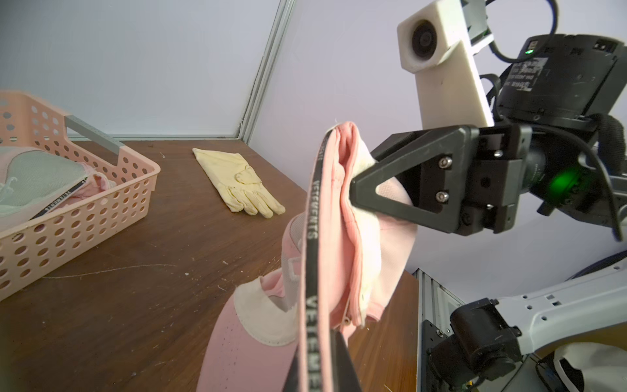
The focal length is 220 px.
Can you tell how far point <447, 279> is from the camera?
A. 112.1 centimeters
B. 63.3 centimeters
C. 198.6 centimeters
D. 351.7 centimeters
B

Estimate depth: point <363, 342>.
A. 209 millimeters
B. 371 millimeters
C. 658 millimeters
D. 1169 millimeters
B

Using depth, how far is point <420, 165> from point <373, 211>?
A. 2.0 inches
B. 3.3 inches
A

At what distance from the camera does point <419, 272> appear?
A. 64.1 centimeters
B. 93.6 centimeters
A

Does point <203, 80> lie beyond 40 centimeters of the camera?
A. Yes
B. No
A

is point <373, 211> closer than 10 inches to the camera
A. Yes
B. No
A

